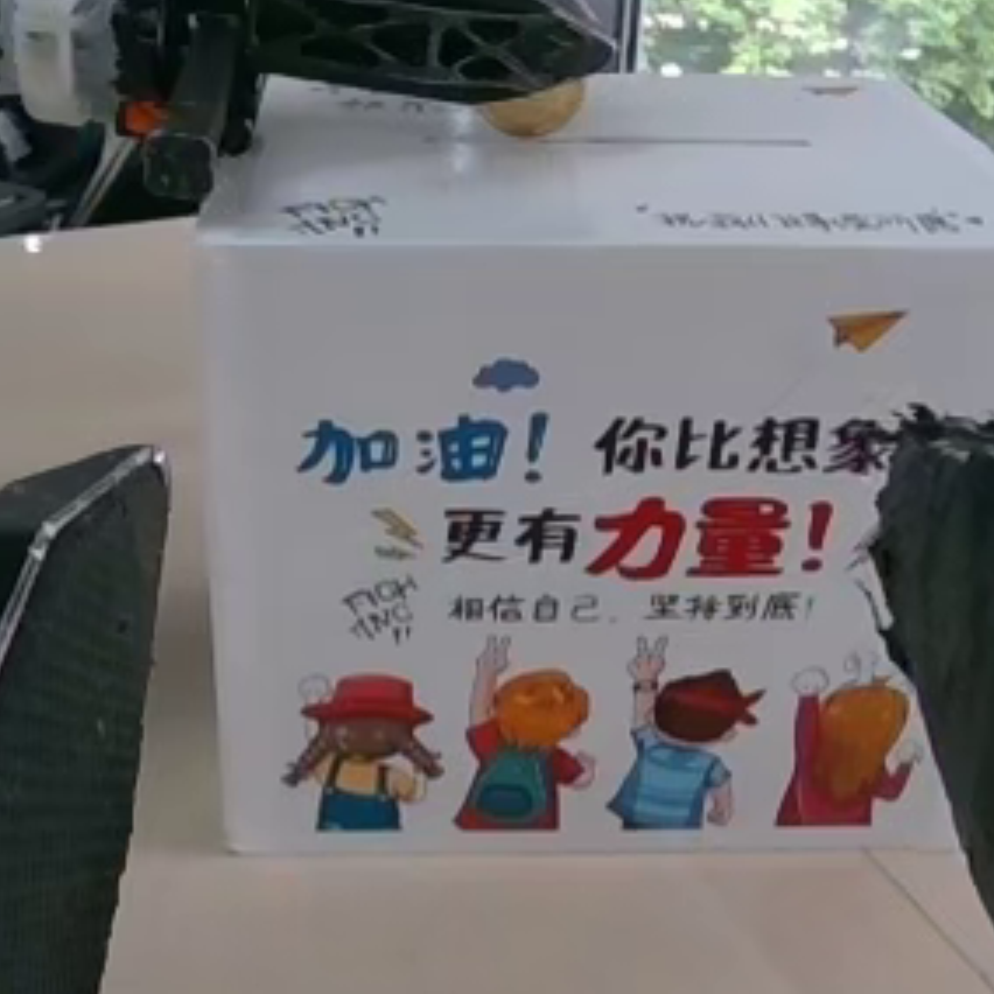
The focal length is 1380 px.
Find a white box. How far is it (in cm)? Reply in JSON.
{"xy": [547, 397], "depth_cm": 25.0}
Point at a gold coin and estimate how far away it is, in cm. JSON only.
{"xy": [533, 117], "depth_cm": 29.5}
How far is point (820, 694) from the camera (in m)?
0.267
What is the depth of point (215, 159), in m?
0.271
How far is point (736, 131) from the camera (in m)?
0.295
